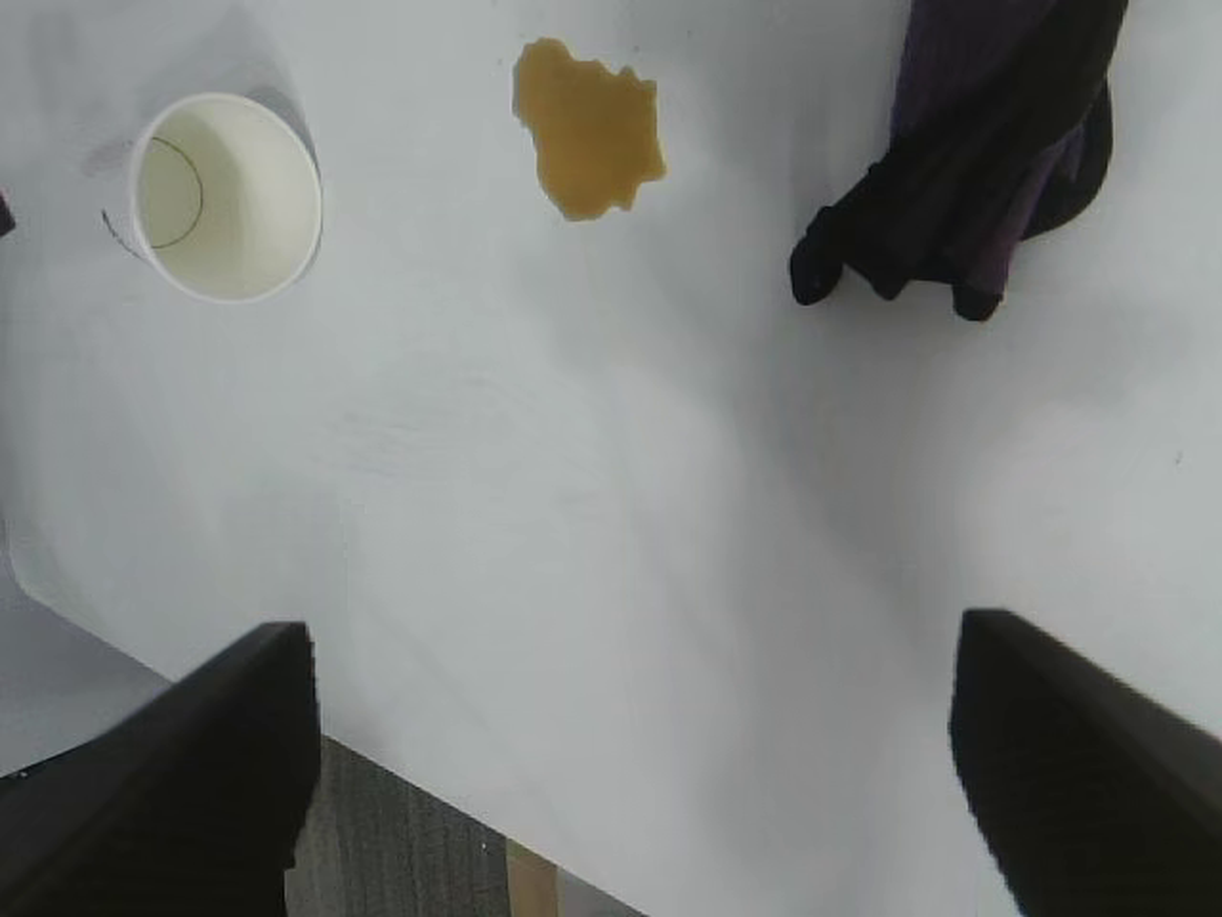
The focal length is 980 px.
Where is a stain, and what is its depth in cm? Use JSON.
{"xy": [592, 115], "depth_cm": 34.0}
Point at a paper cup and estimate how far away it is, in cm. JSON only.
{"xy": [243, 224], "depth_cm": 40.6}
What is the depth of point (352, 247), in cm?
42.8
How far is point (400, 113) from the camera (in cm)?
39.7
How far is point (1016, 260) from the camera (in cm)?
26.5
